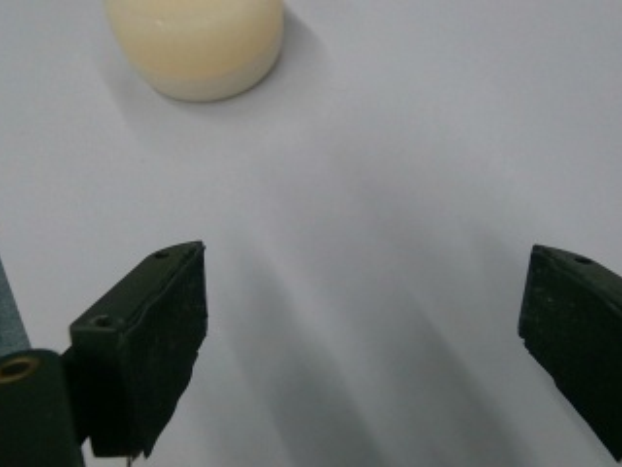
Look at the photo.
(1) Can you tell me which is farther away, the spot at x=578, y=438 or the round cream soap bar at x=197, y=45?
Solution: The round cream soap bar at x=197, y=45
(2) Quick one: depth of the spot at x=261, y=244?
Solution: 14.0 centimetres
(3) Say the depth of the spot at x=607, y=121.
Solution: 15.3 centimetres
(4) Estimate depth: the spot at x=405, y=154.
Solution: 15.2 centimetres
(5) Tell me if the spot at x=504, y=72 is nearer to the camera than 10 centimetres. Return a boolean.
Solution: False
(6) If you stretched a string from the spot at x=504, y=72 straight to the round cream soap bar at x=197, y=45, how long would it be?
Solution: 11.8 centimetres
